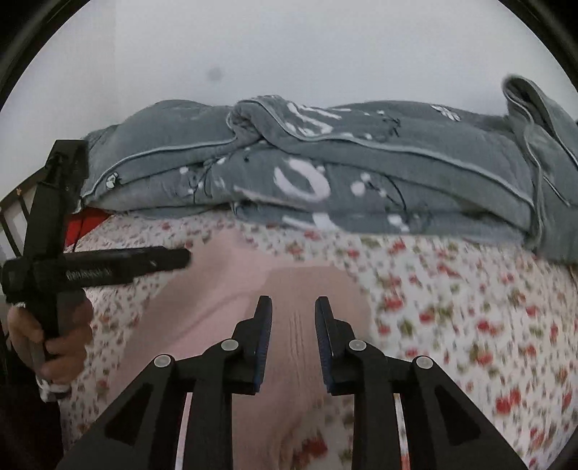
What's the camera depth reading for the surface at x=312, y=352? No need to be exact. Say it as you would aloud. one hundred ninety-eight millimetres
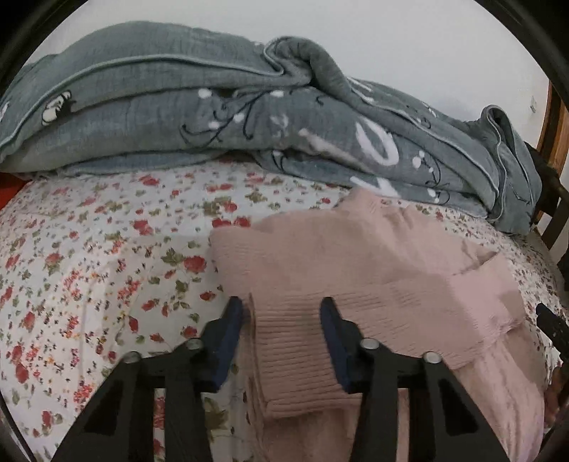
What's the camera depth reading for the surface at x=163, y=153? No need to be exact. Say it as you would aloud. two hundred seventy-nine millimetres
